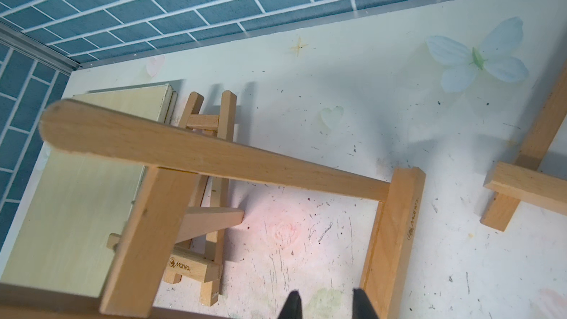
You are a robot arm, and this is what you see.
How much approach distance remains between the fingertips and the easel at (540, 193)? 108 millimetres
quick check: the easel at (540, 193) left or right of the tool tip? right
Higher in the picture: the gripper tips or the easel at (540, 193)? the easel at (540, 193)
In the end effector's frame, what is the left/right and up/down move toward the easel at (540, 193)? 181 millimetres to the right and 23 millimetres down
